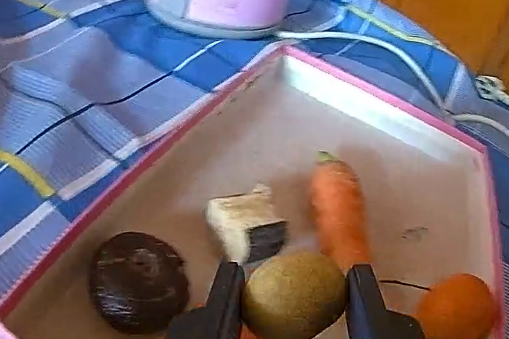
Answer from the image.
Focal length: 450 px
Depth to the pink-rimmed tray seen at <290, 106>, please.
~0.332 m
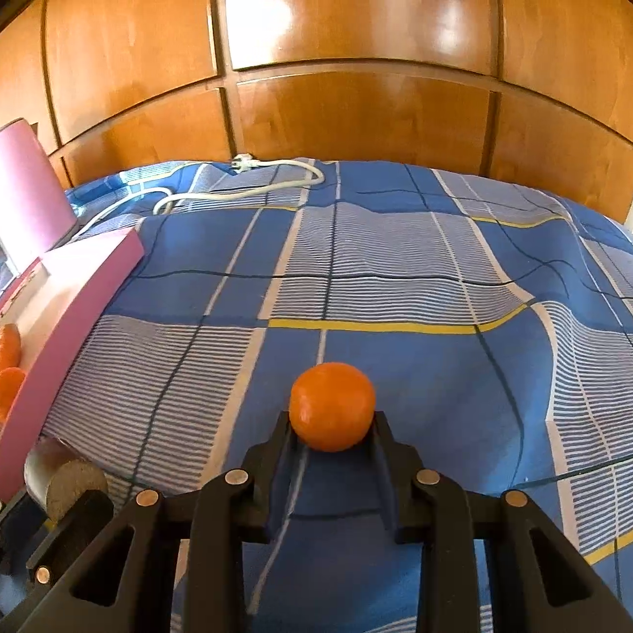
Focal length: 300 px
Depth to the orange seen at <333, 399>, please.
~0.102 m
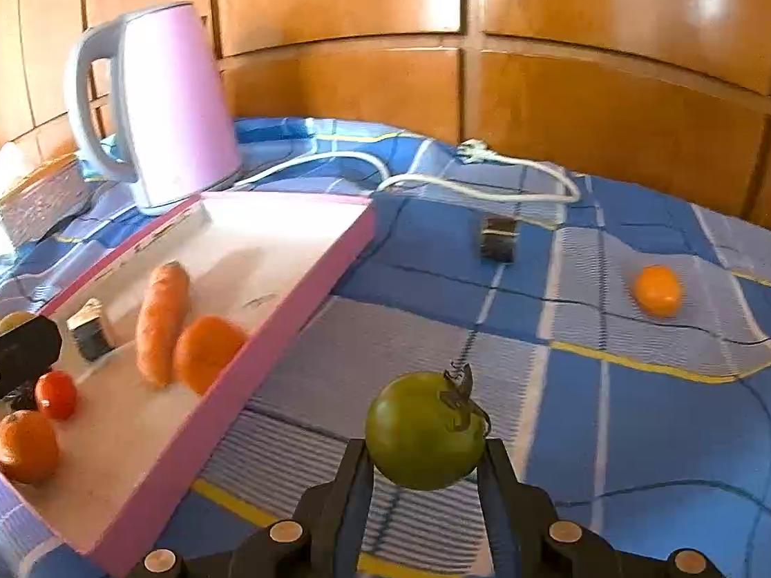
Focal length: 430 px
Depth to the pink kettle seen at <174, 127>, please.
~0.349 m
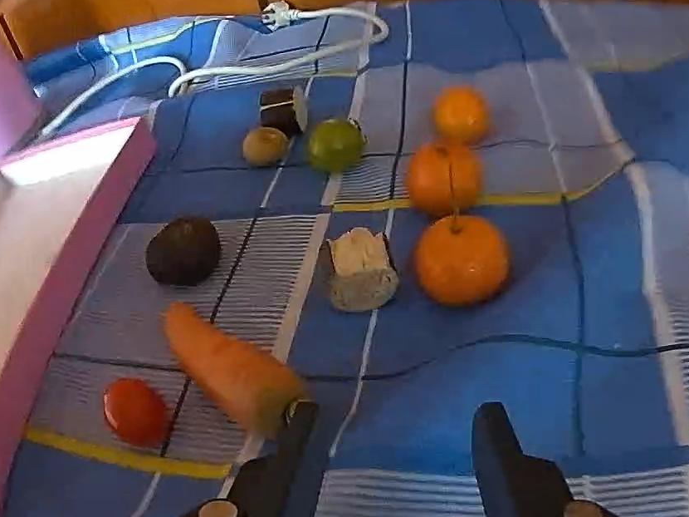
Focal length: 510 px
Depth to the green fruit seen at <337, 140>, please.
~0.286 m
